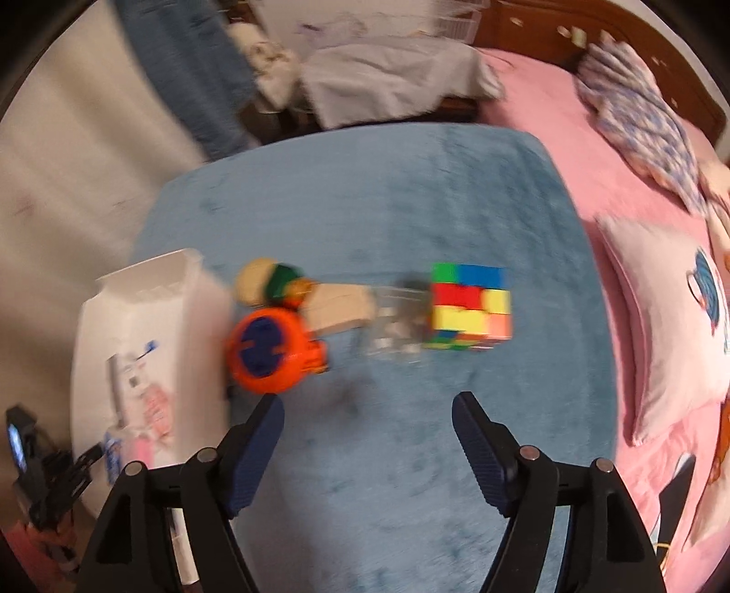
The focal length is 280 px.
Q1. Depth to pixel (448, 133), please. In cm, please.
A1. 30.6

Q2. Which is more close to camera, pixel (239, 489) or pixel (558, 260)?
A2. pixel (239, 489)

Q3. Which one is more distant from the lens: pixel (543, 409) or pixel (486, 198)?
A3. pixel (486, 198)

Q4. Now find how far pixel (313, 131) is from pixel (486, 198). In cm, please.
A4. 63.9

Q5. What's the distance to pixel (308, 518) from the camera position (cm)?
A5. 20.7

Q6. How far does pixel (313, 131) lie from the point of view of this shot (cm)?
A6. 66.5

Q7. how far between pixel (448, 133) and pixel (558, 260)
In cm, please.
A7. 21.9

